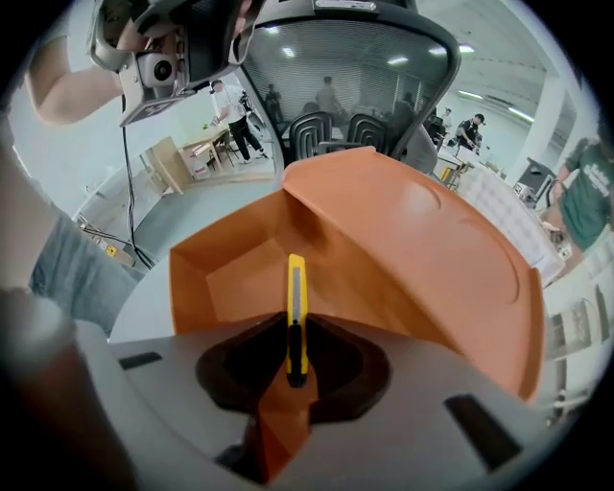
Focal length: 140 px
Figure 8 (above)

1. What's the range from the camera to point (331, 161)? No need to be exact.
13 cm
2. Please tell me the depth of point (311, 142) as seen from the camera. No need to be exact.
38 cm
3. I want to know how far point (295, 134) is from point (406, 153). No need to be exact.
43 cm
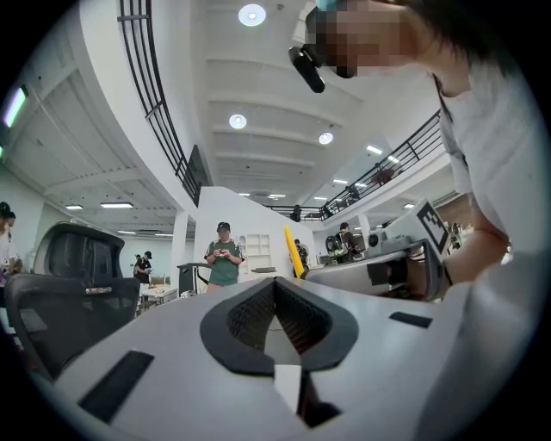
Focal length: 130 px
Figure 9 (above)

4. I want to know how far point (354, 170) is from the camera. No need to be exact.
603 cm
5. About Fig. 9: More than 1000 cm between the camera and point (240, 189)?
nope
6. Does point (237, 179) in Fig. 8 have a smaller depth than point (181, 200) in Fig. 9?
yep
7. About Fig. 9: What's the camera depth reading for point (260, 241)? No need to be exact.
386 cm
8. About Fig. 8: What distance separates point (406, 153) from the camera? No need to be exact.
43 cm
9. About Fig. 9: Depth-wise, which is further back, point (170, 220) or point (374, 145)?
point (374, 145)
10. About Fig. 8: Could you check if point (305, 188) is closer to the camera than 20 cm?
yep
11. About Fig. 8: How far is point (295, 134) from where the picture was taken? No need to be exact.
37 cm
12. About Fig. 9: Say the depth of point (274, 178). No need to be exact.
709 cm
